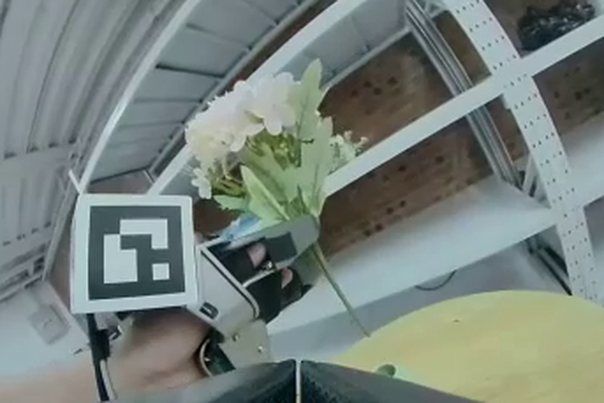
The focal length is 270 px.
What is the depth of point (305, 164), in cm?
22.9
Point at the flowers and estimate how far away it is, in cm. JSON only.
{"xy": [259, 152], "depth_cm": 21.5}
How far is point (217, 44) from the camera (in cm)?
110.0
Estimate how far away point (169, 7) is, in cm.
129.7
